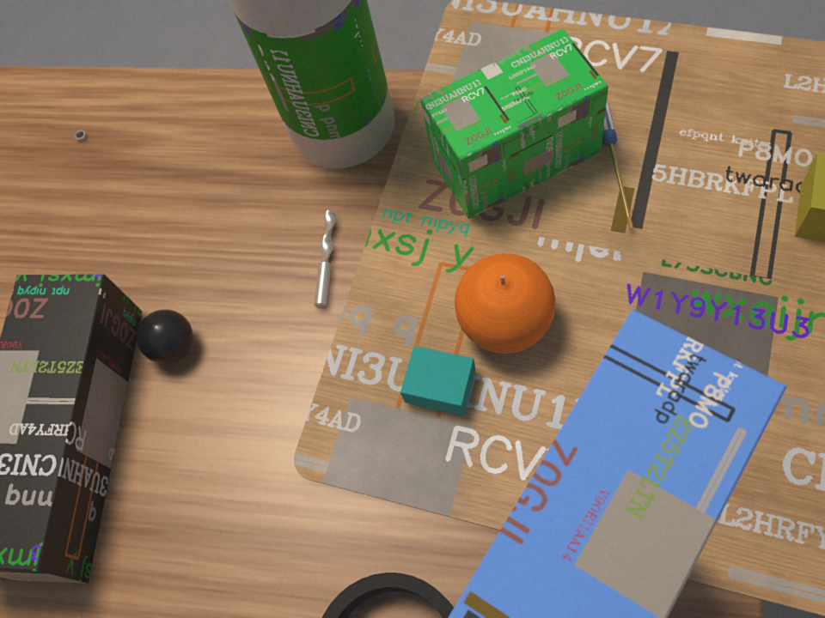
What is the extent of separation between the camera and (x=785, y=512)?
0.54 meters

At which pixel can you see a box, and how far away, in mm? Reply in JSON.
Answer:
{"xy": [60, 420], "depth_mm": 564}

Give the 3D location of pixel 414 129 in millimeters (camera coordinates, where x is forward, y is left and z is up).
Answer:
(698, -2, 145)

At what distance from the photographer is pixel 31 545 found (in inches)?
20.95

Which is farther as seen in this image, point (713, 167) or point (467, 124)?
point (713, 167)

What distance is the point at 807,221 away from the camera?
595 mm

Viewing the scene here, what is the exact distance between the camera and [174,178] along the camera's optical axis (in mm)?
713

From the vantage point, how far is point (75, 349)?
58.4cm

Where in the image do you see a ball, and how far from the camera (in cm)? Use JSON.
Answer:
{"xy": [164, 336], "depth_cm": 61.2}

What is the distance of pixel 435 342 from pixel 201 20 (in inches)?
57.43

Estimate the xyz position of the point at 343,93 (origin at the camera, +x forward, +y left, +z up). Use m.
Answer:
(0.616, 0.049, 0.153)

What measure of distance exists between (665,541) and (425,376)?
1.079ft

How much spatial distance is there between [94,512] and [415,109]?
1.282ft

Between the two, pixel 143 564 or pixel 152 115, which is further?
pixel 152 115

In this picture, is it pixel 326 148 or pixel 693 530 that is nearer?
pixel 693 530

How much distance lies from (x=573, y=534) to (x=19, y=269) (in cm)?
57.0

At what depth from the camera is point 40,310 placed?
0.60m

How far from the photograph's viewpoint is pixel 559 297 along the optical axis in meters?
0.62

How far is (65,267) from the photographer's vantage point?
2.266ft
